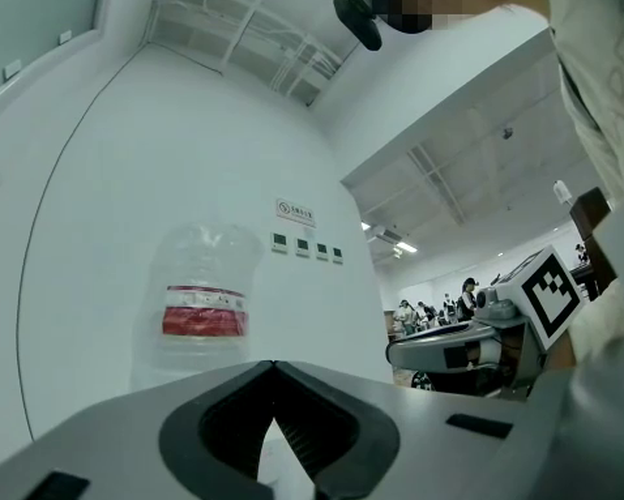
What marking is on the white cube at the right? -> It has a black and white square marker pattern, like a fiducial tag.
For this image, determine the depth of pixel (401,289). Give it in inches. Round it. -> 231
So how far away from us is pixel (272,349) in this picture? Give it in inches. Round it. -> 27
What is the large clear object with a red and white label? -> A large plastic water bottle
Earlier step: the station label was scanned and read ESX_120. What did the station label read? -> ESX_120
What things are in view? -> Gripper, clear water jug, wall panels, sign, marker cube, robot arm, people
which one closer to camera, the spot seen at (202,308) or pixel (421,180)? -> spot seen at (202,308)
